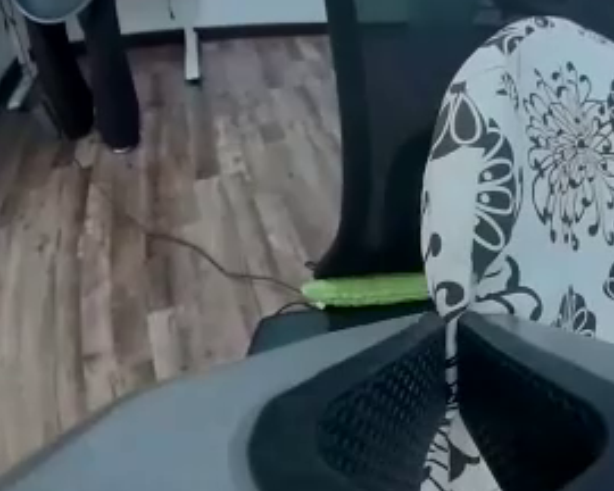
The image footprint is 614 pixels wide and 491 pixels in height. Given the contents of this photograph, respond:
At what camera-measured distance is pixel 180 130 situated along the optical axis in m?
1.49

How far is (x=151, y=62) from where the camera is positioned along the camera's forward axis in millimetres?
1846

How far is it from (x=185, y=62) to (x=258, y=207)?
1124 millimetres

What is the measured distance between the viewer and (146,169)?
4.472 ft

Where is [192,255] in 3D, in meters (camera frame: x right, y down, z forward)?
(-0.355, 0.038, 1.142)

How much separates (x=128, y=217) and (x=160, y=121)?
53.8cm

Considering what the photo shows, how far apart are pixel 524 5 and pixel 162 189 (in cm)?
128.2

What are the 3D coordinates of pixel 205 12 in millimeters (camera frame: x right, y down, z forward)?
(-697, -1307, 1824)

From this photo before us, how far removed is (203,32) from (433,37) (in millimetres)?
2057

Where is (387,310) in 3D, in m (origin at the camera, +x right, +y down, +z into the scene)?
(0.122, 0.105, 0.551)

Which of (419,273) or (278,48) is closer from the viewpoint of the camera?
(419,273)

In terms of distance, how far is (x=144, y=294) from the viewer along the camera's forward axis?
3.503 ft

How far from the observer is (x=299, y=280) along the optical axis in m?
1.08

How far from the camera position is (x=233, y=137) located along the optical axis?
4.814 feet

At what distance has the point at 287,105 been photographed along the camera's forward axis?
1594 mm

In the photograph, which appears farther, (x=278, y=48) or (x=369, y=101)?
(x=278, y=48)

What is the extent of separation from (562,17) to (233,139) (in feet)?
4.37

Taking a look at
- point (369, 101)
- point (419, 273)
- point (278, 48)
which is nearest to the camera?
point (369, 101)

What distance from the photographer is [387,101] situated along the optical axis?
38.7cm

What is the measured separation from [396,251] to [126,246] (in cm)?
96.5

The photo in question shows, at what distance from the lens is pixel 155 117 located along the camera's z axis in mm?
1556

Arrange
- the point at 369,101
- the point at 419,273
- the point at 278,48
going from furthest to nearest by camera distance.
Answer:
1. the point at 278,48
2. the point at 419,273
3. the point at 369,101
